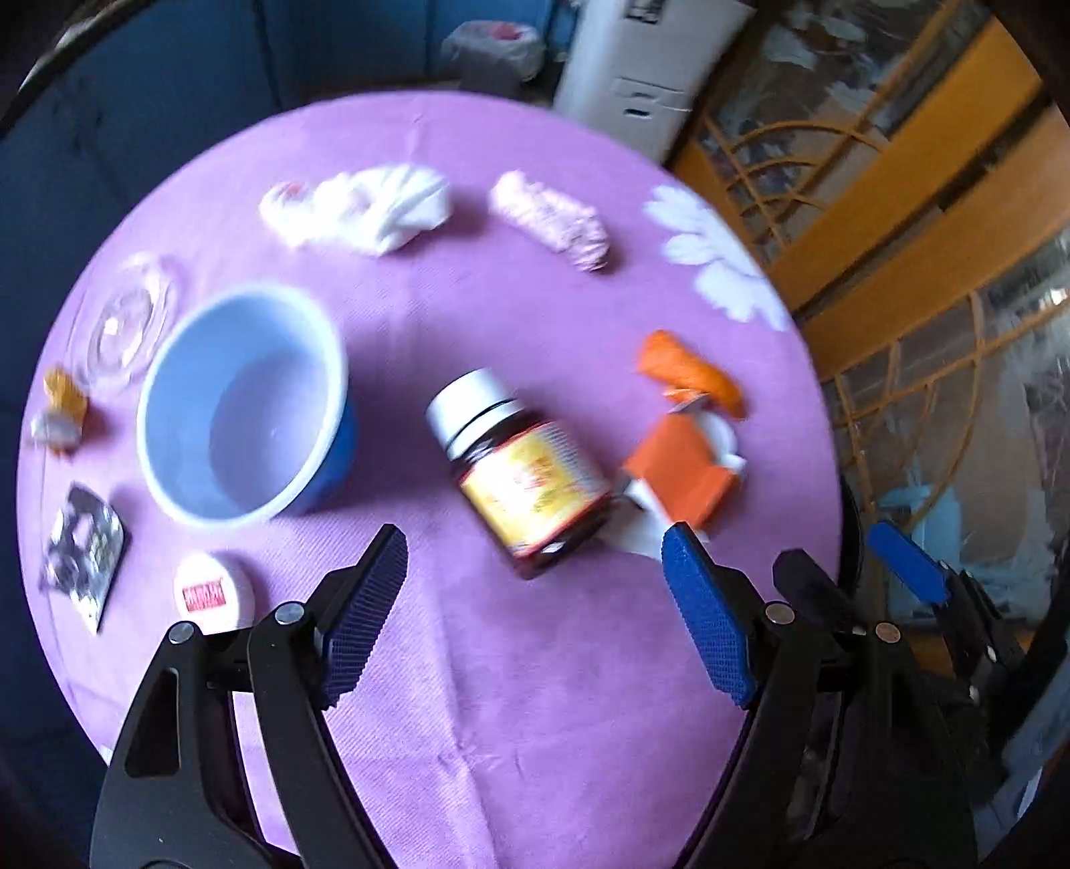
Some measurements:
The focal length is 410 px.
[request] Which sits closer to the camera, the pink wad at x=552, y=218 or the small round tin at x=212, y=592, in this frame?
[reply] That would be the small round tin.
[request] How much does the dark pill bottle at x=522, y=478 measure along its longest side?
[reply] I make the dark pill bottle at x=522, y=478 about 2.7 in.
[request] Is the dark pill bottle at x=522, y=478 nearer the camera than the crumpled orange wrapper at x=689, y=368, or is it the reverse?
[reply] I'd say the dark pill bottle.
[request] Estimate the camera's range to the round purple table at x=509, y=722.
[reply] 5.4 in from the camera.
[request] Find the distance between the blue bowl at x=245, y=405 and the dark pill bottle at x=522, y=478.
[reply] It's about 5.0 in.
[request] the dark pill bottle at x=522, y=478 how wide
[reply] Probably around 1.5 in.
